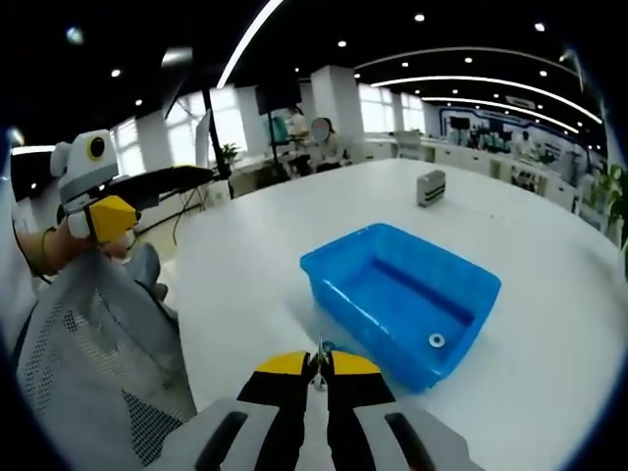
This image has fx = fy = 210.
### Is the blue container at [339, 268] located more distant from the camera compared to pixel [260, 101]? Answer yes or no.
no

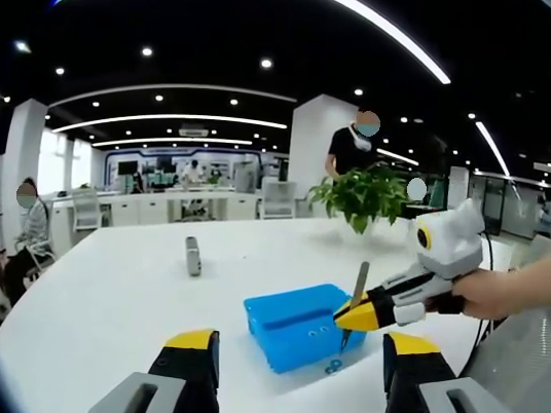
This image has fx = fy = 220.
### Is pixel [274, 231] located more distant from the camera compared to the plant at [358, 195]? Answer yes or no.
yes

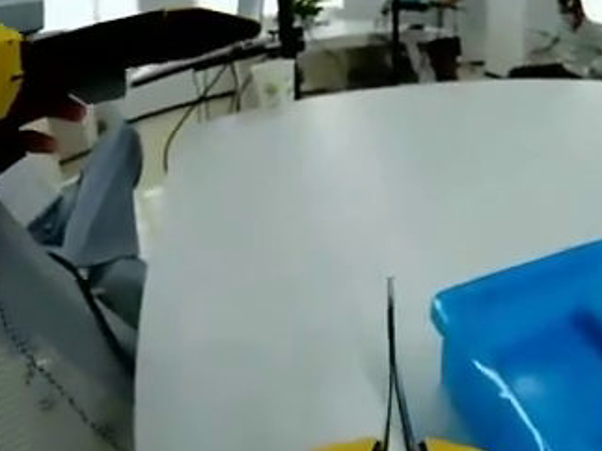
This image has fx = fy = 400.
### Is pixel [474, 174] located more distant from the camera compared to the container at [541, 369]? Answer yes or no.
yes

